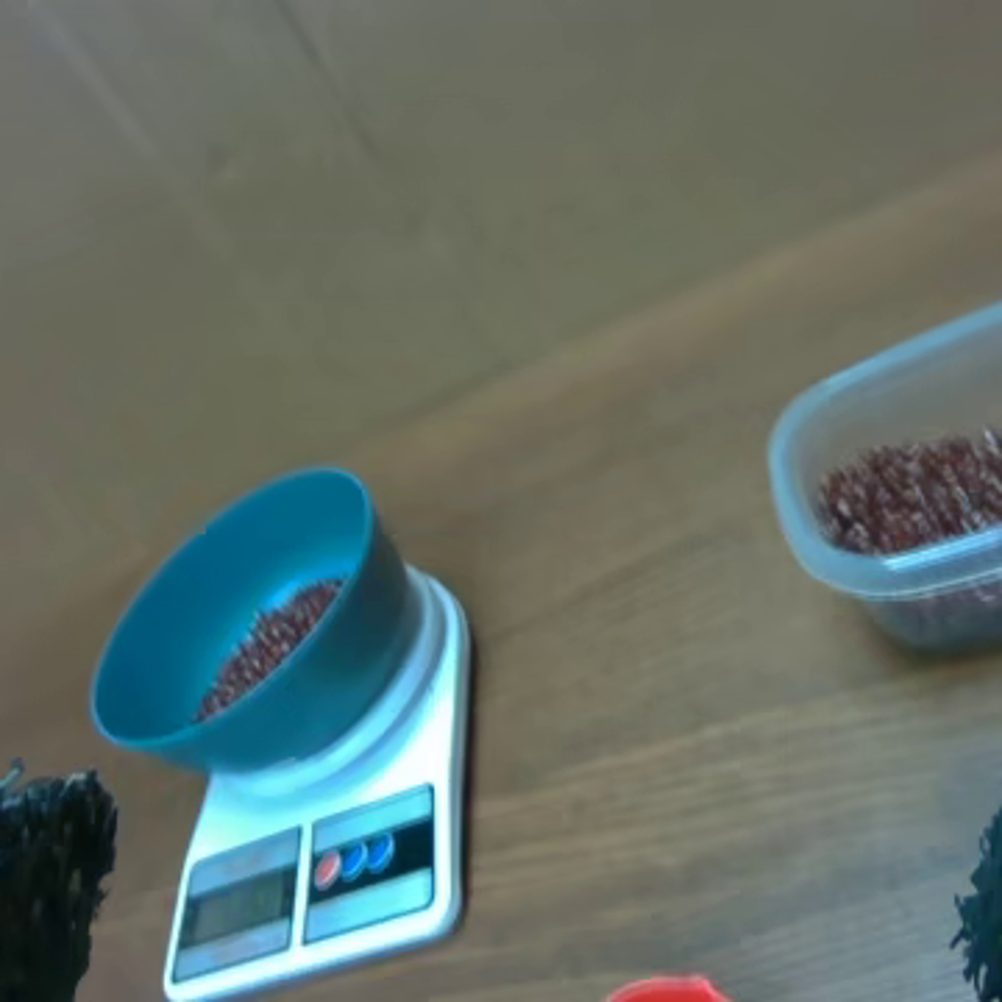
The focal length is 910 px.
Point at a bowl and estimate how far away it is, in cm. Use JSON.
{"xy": [299, 533], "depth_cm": 51.5}
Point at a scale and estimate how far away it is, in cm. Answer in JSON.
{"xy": [324, 861], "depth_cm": 40.6}
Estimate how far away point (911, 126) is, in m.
0.584
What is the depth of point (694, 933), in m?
0.323
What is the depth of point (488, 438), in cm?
64.6
